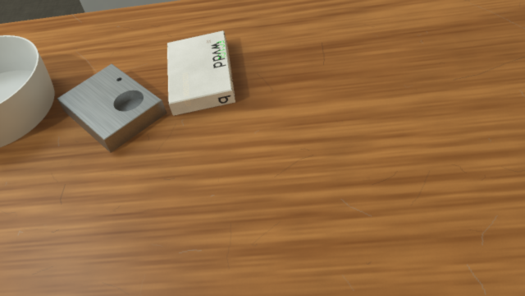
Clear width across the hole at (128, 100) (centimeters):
2.5
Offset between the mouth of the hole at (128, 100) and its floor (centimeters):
0.9
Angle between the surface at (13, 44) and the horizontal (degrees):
88
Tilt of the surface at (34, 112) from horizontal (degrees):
85
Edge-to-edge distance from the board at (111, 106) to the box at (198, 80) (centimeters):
0.5
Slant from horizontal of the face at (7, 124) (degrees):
86
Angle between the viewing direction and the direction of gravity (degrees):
45
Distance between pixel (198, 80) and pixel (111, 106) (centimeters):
7.2
